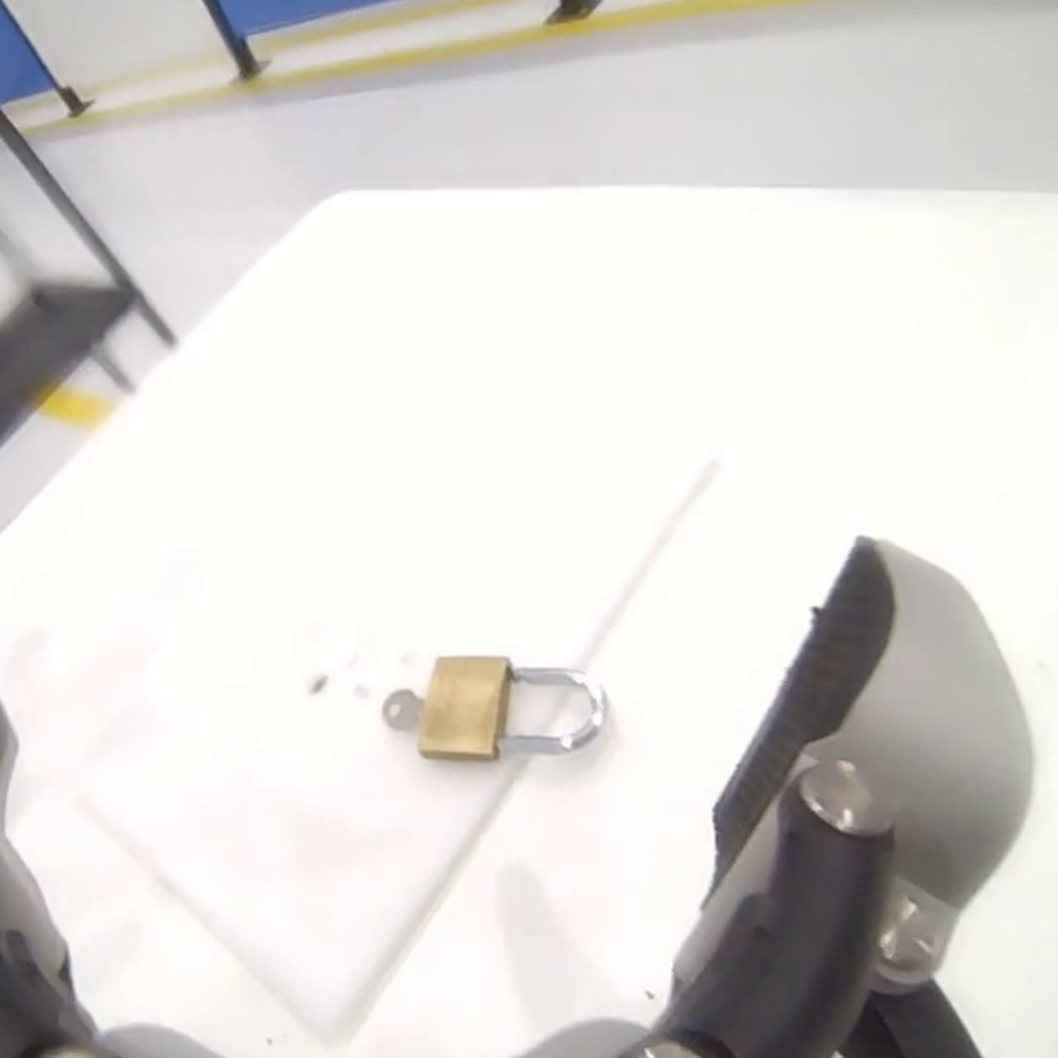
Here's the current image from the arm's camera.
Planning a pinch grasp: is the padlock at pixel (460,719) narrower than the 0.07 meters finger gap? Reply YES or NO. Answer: YES.
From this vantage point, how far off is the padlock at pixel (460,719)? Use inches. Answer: About 13 inches.
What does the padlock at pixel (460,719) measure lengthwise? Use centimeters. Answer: About 10 centimeters.
